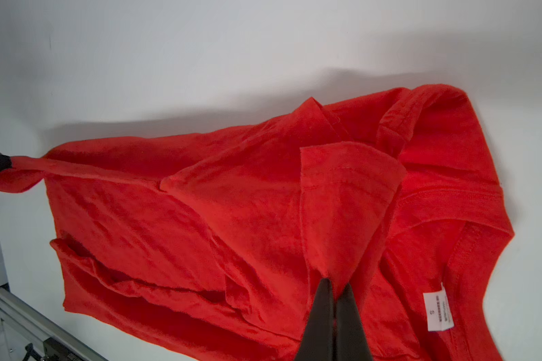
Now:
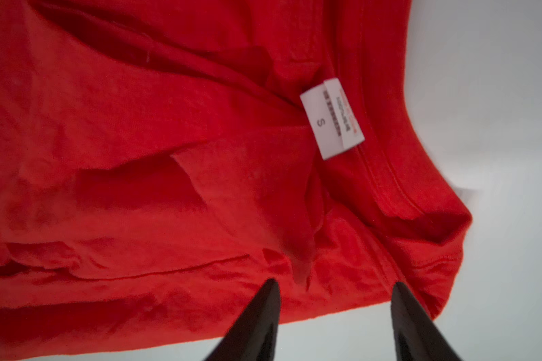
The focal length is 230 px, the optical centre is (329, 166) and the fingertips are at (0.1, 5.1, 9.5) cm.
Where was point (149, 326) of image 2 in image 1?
out of view
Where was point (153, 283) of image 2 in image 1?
[282, 342]
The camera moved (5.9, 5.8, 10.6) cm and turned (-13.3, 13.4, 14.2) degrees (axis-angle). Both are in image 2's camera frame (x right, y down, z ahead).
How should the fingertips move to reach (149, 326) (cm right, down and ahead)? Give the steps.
Same point in image 1: out of view, so can't triangulate
Estimated depth ~ 16.3 cm
Right of the camera ~ -12.8 cm
Down from the camera ~ 10.7 cm
Offset = (right, down, depth) - fingertips = (-12.8, 10.7, 16.3) - (0.1, 5.1, 9.5) = (-12.9, 5.6, 6.8) cm
Would the fingertips close on that exact spot? no
